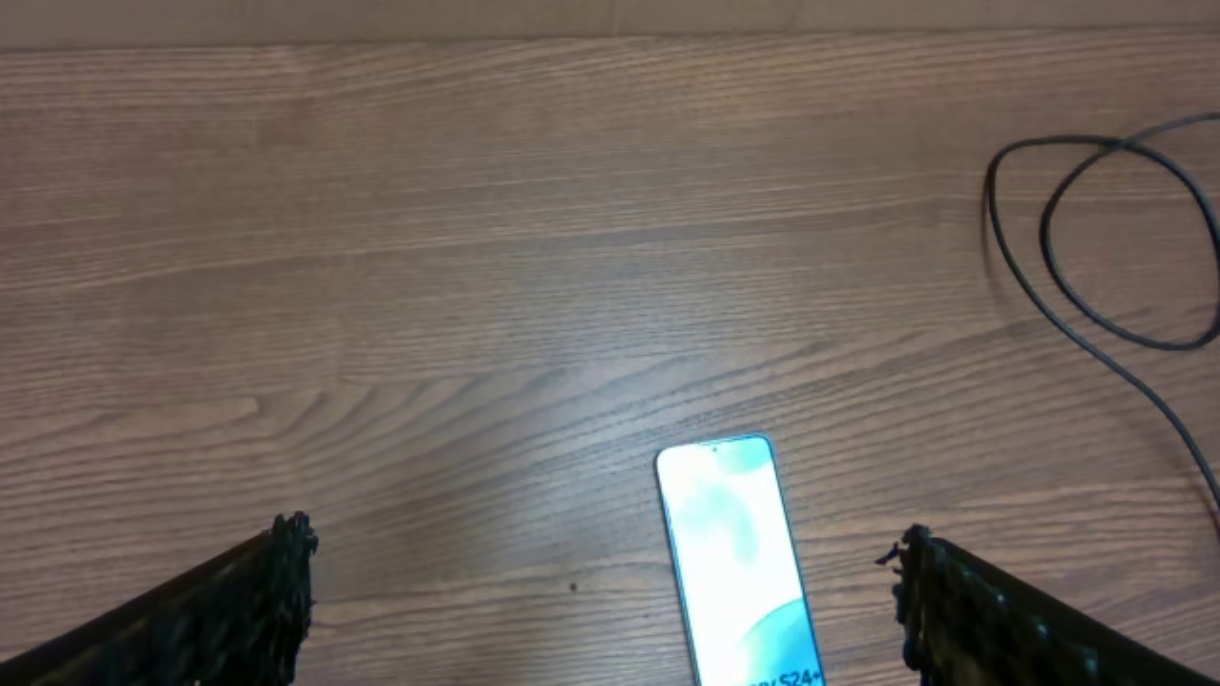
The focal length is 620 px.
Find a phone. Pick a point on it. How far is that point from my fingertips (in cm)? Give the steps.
Where the fingertips would meet: pixel (605, 563), depth ≈ 9.5 cm
Phone: pixel (748, 612), depth ≈ 36.7 cm
Ahead = object depth − fingertip depth = 36.7 − 9.5 = 27.2 cm
Right of the fingertips ≈ 8.2 cm
Down from the fingertips ≈ 12.6 cm
Straight-line distance = √(ahead² + right² + down²) = √(27.2² + 8.2² + 12.6²) = 31.1 cm
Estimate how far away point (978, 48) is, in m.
0.515
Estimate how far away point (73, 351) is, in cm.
36.6
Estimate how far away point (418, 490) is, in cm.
36.9
